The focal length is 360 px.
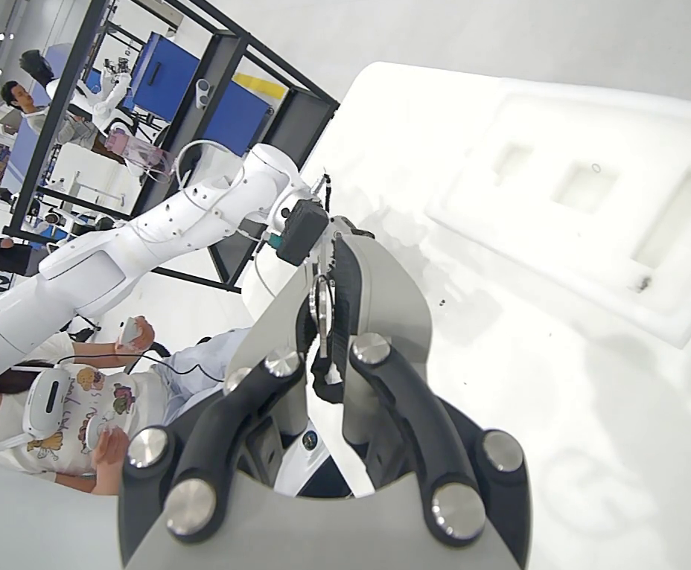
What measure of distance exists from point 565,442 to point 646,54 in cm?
111.9

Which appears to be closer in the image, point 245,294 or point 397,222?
point 397,222

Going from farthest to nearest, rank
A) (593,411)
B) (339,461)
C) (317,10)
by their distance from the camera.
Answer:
(317,10) > (339,461) > (593,411)

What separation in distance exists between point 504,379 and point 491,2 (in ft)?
5.036

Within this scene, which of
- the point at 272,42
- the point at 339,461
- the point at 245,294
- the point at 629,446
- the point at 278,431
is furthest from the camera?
the point at 272,42

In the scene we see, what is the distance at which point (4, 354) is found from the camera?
1.646 feet

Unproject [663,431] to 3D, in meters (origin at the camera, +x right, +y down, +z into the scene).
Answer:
(0.278, 0.129, 0.304)

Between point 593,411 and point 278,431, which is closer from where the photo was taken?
point 278,431

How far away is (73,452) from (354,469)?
27.62 inches

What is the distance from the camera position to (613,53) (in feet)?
3.080

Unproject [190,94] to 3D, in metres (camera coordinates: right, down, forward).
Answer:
(-0.519, -0.633, 1.117)

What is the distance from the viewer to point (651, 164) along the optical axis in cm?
31.9

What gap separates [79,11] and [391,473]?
704.2cm

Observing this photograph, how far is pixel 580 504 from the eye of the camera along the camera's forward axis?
33.4 cm

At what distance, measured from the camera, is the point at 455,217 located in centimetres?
44.7

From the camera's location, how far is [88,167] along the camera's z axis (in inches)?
137.19

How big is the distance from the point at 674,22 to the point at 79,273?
1.490 meters

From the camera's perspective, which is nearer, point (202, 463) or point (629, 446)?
point (202, 463)

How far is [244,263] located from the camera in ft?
4.014

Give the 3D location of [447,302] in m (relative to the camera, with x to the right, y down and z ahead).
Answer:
(0.133, 0.022, 0.477)

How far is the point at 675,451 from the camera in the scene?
29.5 centimetres

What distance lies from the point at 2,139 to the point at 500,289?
6538 millimetres

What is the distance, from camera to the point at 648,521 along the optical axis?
11.68 inches
